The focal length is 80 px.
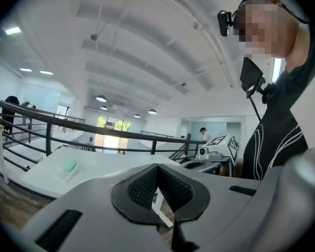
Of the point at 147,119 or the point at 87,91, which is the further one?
the point at 147,119

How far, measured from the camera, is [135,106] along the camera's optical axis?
7.21 metres

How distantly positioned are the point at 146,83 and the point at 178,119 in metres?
3.08

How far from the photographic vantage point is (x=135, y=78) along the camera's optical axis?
13.540ft

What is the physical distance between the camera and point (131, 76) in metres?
3.99

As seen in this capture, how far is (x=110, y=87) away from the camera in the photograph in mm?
4816

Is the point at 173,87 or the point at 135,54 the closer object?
the point at 135,54

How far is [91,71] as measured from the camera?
3056 mm

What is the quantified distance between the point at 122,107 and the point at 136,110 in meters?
1.30

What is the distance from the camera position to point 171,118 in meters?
5.71

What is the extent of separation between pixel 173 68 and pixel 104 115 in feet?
21.54

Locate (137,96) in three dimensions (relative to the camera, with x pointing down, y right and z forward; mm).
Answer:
(-2291, -1546, 5842)

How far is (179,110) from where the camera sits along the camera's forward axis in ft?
16.70

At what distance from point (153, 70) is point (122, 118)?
498.8 cm

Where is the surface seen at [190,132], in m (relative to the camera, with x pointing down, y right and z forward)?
(0.470, 2.617, 6.138)

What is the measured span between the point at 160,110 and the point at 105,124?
196.78 inches

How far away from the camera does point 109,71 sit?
3.54 metres

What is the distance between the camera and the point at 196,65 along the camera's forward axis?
247.8 cm

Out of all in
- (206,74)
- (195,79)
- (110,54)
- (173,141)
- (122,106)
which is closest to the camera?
(173,141)

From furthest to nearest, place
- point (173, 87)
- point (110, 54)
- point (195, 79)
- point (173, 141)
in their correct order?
1. point (173, 87)
2. point (195, 79)
3. point (110, 54)
4. point (173, 141)

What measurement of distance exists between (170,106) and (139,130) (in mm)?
3600

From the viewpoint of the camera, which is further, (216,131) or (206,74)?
(216,131)

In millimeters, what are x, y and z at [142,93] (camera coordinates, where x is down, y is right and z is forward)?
(-2338, -1065, 5479)
